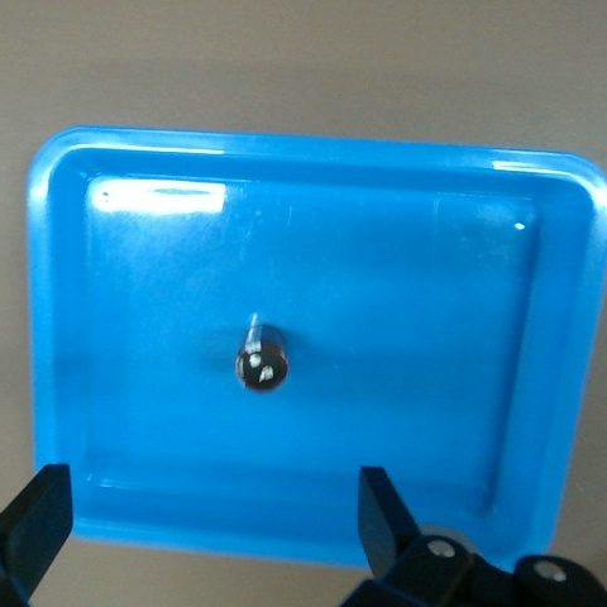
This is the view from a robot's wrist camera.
Is the measured width of the blue tray at 66,318 above 730 mm? Answer yes or no. -> no
what sideways direction should the blue tray at 66,318 move in to be centred in the image horizontally? -> right
